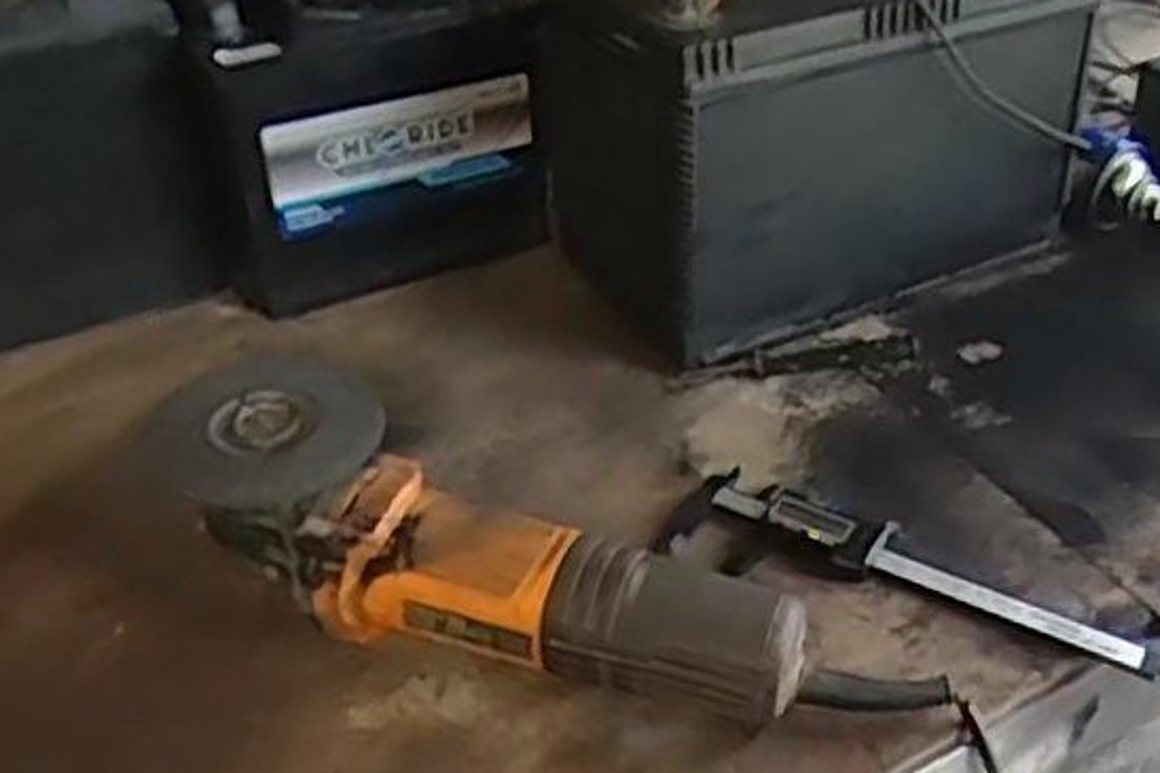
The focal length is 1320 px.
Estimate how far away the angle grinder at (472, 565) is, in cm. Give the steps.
Edge pixels: (157, 410), (776, 717)
True span ≈ 29.8 cm
Span in pixels = √((776 - 157)² + (717 - 410)²) = 691 px
Depth = focal length × true span / span in pixels = 1320 × 29.8 / 691 = 56.9 cm
